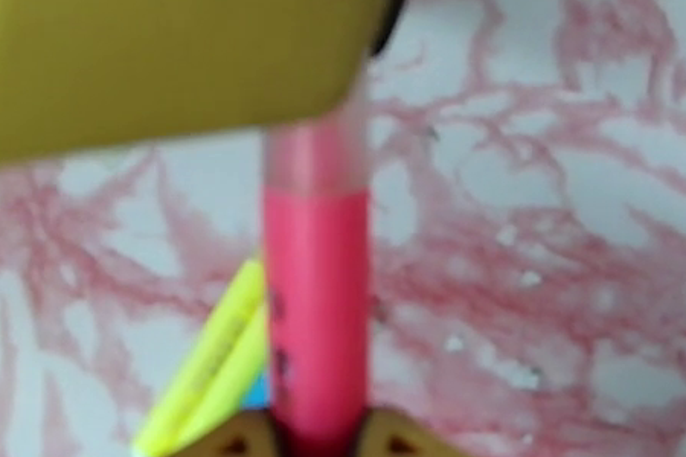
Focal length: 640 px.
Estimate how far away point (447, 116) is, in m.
0.265
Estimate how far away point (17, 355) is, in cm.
27.6
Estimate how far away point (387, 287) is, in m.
0.240
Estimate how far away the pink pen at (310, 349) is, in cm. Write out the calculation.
Physical span ≈ 1.3 cm
Endpoints: (270, 349), (368, 349)
Span in the image = 368 - 270 = 98 px
Depth = focal length * physical span / span in the image = 640 * 1.3 / 98 = 8.5 cm
